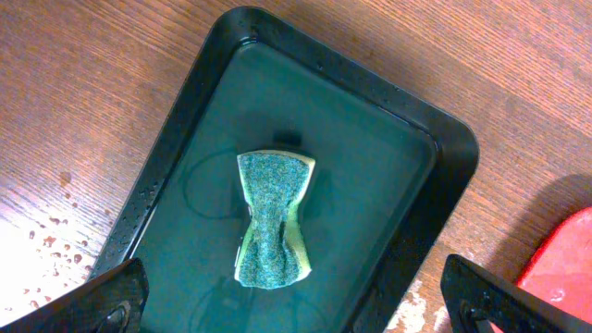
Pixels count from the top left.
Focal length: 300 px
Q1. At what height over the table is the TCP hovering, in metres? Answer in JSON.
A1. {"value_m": 0.139}

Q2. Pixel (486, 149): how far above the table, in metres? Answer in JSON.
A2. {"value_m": 0.000}

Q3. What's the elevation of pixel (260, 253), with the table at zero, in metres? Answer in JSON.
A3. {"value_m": 0.029}

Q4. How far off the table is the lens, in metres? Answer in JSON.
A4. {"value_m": 0.232}

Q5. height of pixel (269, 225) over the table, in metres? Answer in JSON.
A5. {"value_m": 0.029}

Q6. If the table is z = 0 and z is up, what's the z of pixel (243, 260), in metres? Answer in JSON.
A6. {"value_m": 0.026}

